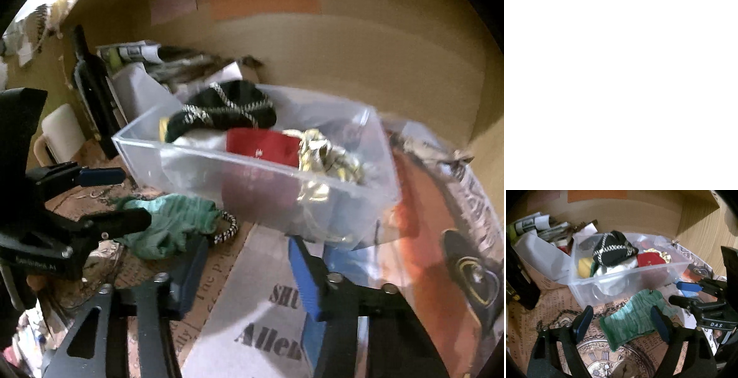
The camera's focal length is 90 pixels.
How far is the surface at column 634, row 297 from the white tub at column 588, row 291? Round it.
approx. 3 inches
Which is the far one, the red cloth at column 649, row 259 or the white tub at column 588, row 291?
the red cloth
Is it the case that the crumpled green cloth at column 633, row 317 lies farther from the camera than the surface at column 687, row 311?
no
I want to know how far the surface at column 614, row 225 is from the camera. Round it.
approx. 11 inches
How far does the surface at column 637, row 262 lie from the point of view of this shot? Round it.
approx. 7 inches
